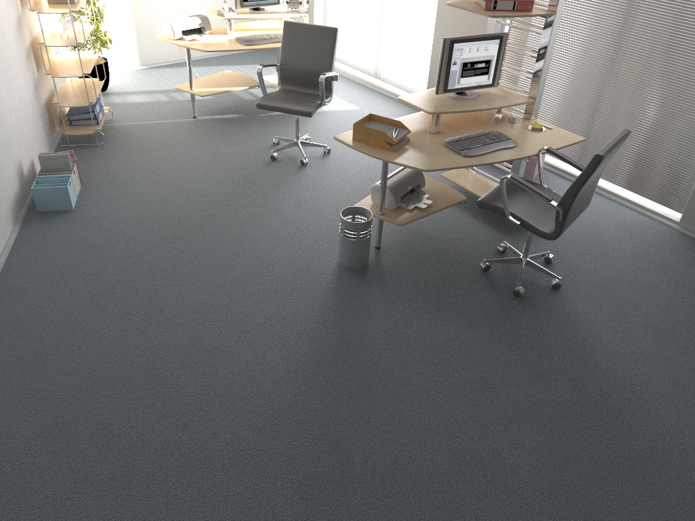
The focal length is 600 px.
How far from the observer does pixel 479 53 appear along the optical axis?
4.07 m

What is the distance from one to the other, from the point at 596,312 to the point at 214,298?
236 centimetres

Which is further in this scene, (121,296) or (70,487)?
(121,296)

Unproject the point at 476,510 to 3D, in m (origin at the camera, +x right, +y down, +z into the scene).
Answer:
(0.55, 1.07, 2.59)

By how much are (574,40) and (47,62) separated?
14.3 ft

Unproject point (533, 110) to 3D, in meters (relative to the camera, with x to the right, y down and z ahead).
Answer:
(1.33, -1.08, 4.32)

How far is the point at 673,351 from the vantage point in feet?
11.4

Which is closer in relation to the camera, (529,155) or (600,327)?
(600,327)

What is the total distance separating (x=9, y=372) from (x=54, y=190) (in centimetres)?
167

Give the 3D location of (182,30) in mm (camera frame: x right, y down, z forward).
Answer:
(-1548, -2161, 5661)

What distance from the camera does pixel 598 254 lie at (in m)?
4.28

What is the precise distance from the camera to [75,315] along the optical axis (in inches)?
137

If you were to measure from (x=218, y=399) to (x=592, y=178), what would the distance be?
235cm

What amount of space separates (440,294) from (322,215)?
1205 mm

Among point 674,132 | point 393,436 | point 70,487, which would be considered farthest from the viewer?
point 674,132

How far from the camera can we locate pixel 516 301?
380 cm

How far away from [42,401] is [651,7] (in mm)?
4677

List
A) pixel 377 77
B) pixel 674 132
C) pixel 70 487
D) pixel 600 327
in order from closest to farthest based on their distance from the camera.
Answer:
pixel 70 487 < pixel 600 327 < pixel 674 132 < pixel 377 77

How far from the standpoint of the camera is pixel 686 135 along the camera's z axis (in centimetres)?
443

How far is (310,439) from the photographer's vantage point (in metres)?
2.85

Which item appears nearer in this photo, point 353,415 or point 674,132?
point 353,415

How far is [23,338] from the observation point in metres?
3.31

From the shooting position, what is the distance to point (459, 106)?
4.08 m
